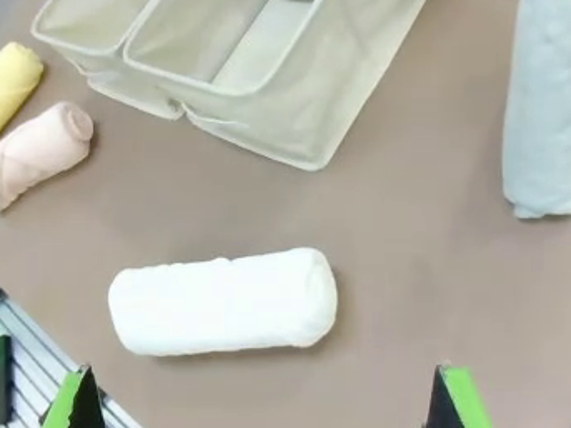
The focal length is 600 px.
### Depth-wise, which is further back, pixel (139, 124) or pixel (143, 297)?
pixel (139, 124)

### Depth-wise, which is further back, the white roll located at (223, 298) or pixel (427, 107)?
pixel (427, 107)

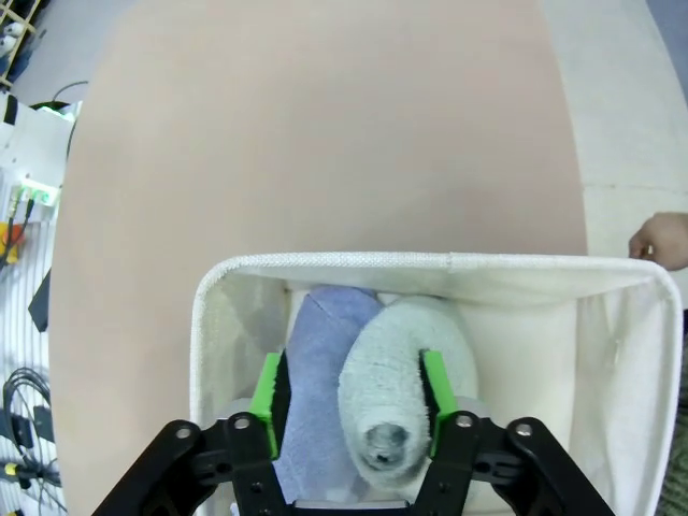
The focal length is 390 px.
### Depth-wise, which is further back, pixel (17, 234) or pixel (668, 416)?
pixel (17, 234)

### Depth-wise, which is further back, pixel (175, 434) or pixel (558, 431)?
pixel (558, 431)

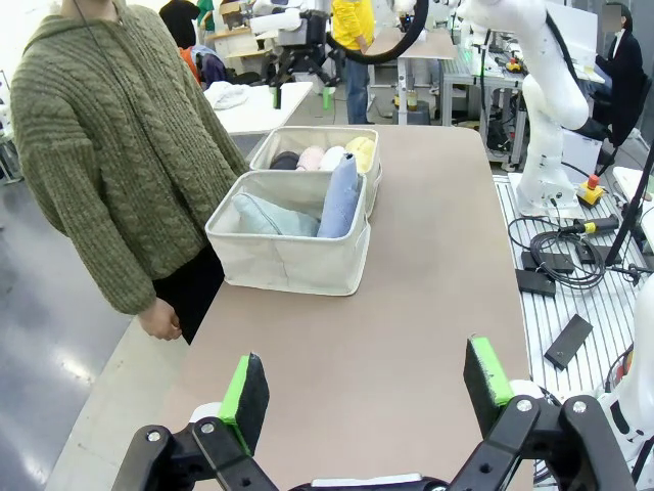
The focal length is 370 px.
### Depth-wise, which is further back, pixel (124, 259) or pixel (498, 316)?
pixel (498, 316)

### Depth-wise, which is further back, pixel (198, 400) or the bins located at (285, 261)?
the bins located at (285, 261)

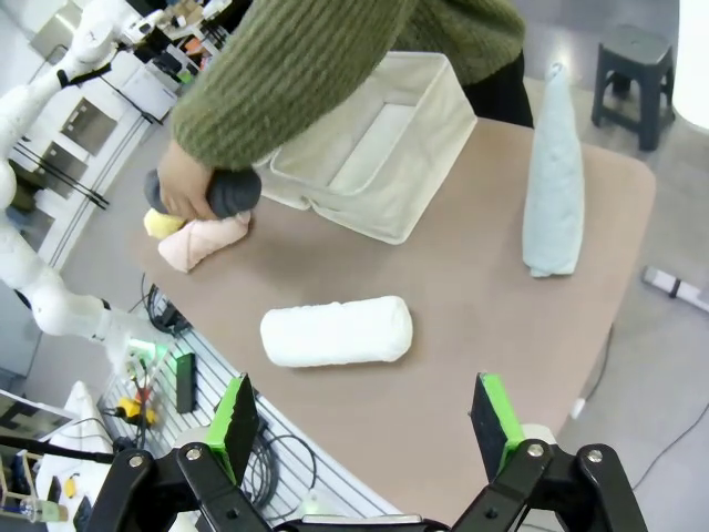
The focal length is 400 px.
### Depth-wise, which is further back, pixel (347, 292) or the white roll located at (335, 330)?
pixel (347, 292)

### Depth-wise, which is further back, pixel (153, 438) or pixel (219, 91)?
pixel (153, 438)

